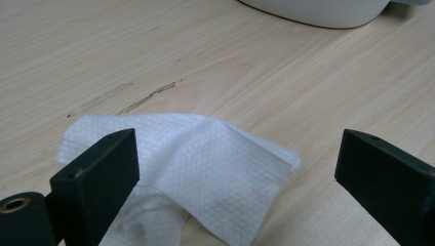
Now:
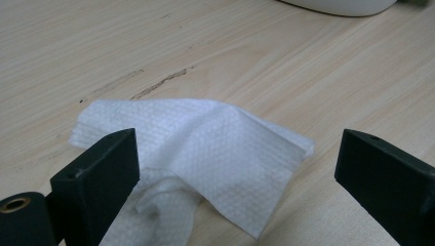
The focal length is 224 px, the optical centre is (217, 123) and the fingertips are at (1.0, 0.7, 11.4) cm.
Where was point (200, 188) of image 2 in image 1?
[187, 204]
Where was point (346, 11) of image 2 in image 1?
[331, 23]
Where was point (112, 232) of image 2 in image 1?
out of view
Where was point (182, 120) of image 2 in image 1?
[169, 135]
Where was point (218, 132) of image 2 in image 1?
[205, 147]
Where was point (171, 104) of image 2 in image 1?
[159, 118]
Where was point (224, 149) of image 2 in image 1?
[211, 164]
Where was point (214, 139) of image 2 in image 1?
[202, 155]
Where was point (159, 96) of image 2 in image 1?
[147, 111]
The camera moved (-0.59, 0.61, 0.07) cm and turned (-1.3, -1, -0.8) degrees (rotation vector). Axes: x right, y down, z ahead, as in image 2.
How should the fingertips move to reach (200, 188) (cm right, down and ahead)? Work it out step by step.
Same point in image 1: (187, 204)
Lens distortion: small
Without the rotation = (187, 204) rotated by (1.3, 1, 0.8) degrees = (190, 198)
Shift in x = 190 - 200 = -10 px
Pixels from centre = 190 - 217 = -27 px
Depth = (focal length * move right - pixels from centre * move ahead) / shift = (224 * (-0.59) - (-27) * 0.07) / (-10) = (-132.16 - (-1.89)) / (-10) = -130.27 / (-10) = 13.0 cm
Right of the camera = (x - centre x) * depth / focal length = (200 - 217) * 13.0 / 224 = -1.0 cm
Down from the camera = (y - centre y) * depth / focal length = (188 - 123) * 13.0 / 224 = 3.8 cm
From the fingertips = (right, down, depth) - fingertips = (-1.0, 3.8, 13.0) - (1.0, 0.7, 11.4) = (-2.0, 3.1, 1.6) cm
Between the fingers? no
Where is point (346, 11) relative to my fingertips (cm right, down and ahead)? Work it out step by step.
Same point in image 1: (331, 23)
Lens distortion: small
Without the rotation = (331, 23) rotated by (1.3, 1, 0.8) degrees = (339, 18)
Shift in x = 339 - 346 = -7 px, too small to triangulate
Estimated depth: about 21.2 cm
Right of the camera = (x - centre x) * depth / focal length = (346 - 217) * 21.2 / 224 = 12.2 cm
Down from the camera = (y - centre y) * depth / focal length = (11 - 123) * 21.2 / 224 = -10.6 cm
From the fingertips = (right, down, depth) - fingertips = (12.2, -10.6, 21.2) - (1.0, 0.7, 11.4) = (11.2, -11.3, 9.8) cm
Between the fingers? no
